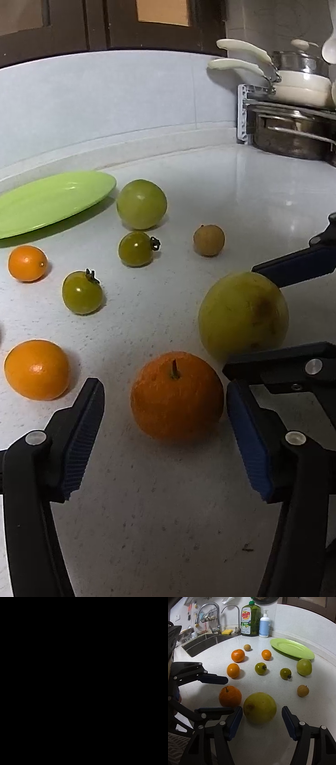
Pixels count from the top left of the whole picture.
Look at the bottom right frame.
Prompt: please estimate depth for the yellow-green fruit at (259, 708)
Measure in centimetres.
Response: around 9.3 cm

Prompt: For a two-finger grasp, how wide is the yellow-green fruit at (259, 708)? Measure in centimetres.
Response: around 4.5 cm

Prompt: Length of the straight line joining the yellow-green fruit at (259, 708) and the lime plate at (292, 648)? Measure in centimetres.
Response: around 34.6 cm

